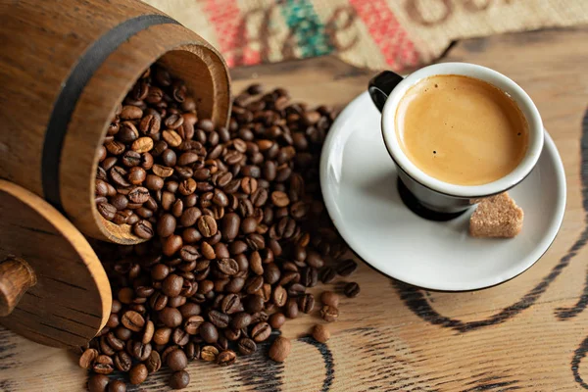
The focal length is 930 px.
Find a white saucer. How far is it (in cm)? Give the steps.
Pixel: (422, 237)
Opposite edges: (320, 176), (544, 251)
Apparent span = √((544 − 320)² + (251 − 176)²) = 236 px
True span ≈ 10.9 cm
Depth = focal length × true span / apparent span = 930 × 10.9 / 236 = 43.0 cm
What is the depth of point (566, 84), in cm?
48.8
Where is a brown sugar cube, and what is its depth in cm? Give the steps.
Pixel: (497, 218)
Opposite edges: (469, 224), (521, 211)
Apparent span = √((521 − 469)² + (224 − 211)²) = 54 px
True span ≈ 2.4 cm
Depth = focal length × true span / apparent span = 930 × 2.4 / 54 = 41.3 cm
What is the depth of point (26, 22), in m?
0.37
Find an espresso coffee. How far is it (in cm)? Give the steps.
Pixel: (461, 129)
Opposite edges: (397, 110), (526, 149)
Apparent span = √((526 − 397)² + (149 − 110)²) = 135 px
True span ≈ 5.9 cm
Depth = focal length × true span / apparent span = 930 × 5.9 / 135 = 40.6 cm
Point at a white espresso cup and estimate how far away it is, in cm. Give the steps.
Pixel: (425, 184)
Opposite edges: (368, 88), (523, 178)
Apparent span = √((523 − 368)² + (178 − 88)²) = 179 px
True span ≈ 7.8 cm
Depth = focal length × true span / apparent span = 930 × 7.8 / 179 = 40.5 cm
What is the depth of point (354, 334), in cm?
42.8
